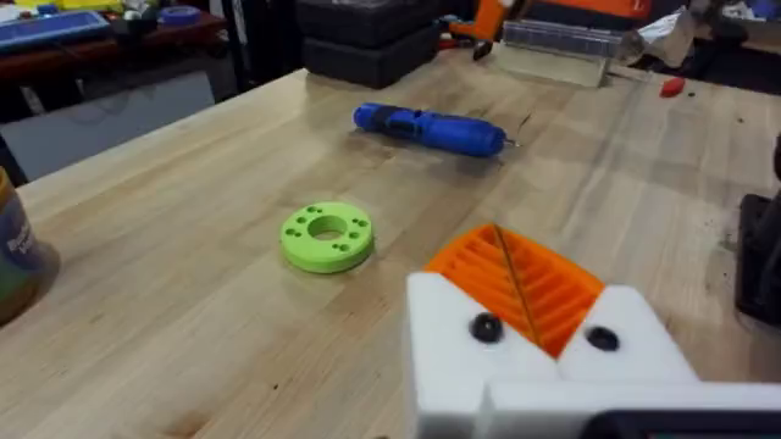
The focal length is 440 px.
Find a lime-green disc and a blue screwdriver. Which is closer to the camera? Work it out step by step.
Lime-green disc: at (326, 233), depth ≈ 44.8 cm
Blue screwdriver: at (459, 134), depth ≈ 55.4 cm
Depths: 44.8 < 55.4
Closer: lime-green disc
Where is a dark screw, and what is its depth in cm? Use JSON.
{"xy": [486, 323], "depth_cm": 13.5}
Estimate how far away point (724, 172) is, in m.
0.55
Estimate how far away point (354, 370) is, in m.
0.33
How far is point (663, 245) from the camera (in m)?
0.44
